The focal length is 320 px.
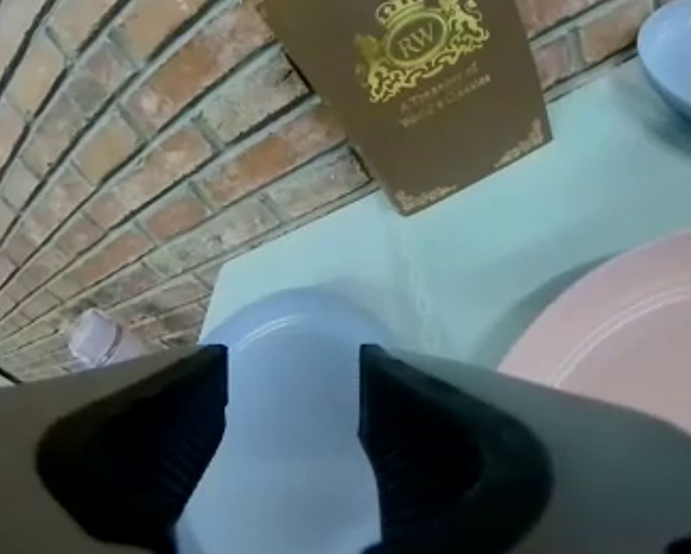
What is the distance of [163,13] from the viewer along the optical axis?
0.19 metres

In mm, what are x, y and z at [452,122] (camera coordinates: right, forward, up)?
(87, 230, 114)

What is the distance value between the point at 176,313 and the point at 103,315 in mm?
128

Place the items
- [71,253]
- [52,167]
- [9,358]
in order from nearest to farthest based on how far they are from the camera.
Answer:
[52,167]
[71,253]
[9,358]

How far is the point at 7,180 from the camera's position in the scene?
304 mm

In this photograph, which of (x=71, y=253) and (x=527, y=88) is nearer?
(x=527, y=88)

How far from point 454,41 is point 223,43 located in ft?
0.63

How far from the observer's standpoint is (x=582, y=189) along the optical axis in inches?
8.86

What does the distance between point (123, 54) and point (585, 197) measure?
0.42 m

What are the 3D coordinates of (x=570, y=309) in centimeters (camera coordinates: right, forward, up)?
(12.8, 17.7, -2.4)

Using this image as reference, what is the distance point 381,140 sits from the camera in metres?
0.24

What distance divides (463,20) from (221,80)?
0.693 feet

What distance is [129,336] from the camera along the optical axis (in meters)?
0.47

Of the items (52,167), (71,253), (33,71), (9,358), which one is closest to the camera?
(33,71)

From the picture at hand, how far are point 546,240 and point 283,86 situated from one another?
0.25m

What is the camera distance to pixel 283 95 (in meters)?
0.26

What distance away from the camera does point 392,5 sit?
6.24 inches

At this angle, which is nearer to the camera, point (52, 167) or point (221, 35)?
point (221, 35)

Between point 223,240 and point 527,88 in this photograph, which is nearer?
point 527,88

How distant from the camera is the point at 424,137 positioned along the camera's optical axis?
0.24m

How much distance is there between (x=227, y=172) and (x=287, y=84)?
0.400ft

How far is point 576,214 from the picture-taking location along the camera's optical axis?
0.22 metres

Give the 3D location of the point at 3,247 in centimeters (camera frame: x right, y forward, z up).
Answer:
(-62.6, 41.2, 0.8)
